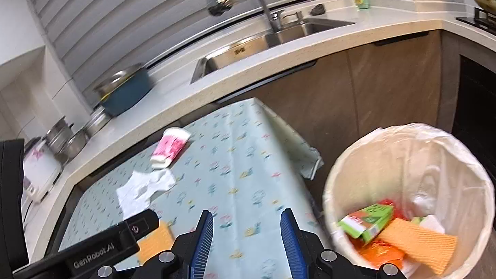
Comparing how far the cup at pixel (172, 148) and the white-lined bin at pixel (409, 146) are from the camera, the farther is the cup.
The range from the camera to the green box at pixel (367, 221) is 27.3 cm.
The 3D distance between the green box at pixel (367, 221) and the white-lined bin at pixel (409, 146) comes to 14.2 cm.
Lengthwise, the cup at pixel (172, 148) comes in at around 10.5 cm.
